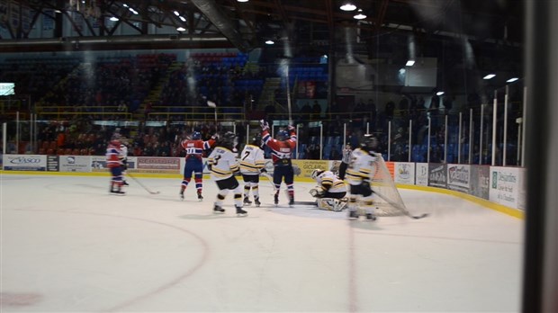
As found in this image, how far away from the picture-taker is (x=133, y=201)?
8.84 metres

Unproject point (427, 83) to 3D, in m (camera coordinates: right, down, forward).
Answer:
(1.72, -0.85, 5.34)

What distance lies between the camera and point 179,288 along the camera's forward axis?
309 cm

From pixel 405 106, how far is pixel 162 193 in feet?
18.2

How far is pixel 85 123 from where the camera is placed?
15242 mm

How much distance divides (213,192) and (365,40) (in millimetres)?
5265

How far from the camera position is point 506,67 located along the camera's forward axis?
152 centimetres

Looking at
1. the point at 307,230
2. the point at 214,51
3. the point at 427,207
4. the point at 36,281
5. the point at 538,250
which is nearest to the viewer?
the point at 538,250

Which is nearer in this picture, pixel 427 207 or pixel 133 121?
pixel 427 207

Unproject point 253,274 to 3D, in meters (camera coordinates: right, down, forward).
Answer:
(-0.19, 0.89, 3.49)

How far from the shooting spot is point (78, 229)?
18.2 ft

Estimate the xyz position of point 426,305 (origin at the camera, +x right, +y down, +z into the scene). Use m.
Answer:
(0.88, 0.89, 2.77)

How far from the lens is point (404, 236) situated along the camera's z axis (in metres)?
5.27

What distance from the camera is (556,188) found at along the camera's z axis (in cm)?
57

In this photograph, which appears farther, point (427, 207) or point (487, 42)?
point (427, 207)

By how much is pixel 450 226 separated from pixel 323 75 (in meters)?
7.16

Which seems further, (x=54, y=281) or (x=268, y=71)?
(x=268, y=71)

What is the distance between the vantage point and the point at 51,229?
549cm

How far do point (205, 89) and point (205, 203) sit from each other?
36.9ft

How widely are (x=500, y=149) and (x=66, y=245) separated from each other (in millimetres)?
6506

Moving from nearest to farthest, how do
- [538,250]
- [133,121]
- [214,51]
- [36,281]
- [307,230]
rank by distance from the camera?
[538,250] → [36,281] → [307,230] → [133,121] → [214,51]

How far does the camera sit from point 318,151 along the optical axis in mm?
14125

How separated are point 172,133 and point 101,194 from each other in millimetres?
5559
